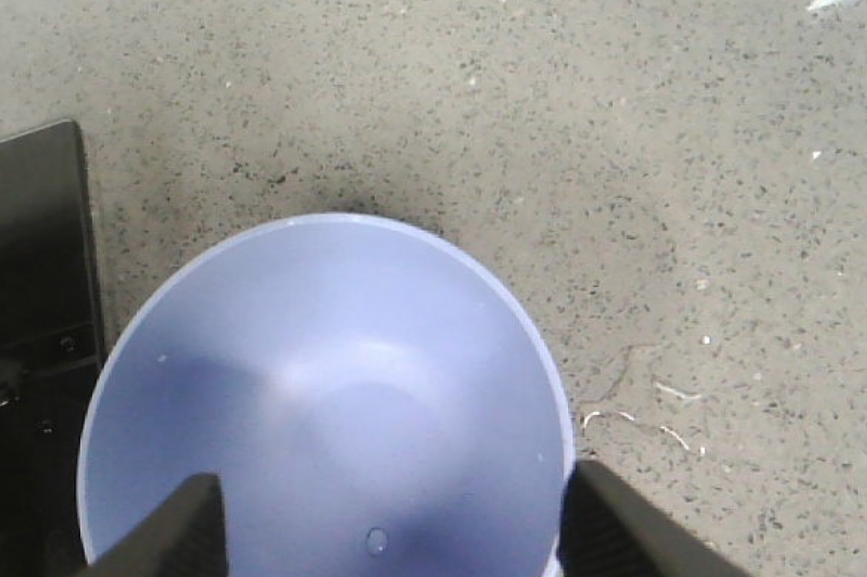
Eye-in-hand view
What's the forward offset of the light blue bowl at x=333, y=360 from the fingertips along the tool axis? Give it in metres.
0.164 m

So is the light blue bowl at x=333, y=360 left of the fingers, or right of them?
Left

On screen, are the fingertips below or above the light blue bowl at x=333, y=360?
Below

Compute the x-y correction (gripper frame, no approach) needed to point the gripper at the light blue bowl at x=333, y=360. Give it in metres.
0.023 m left, 0.044 m down

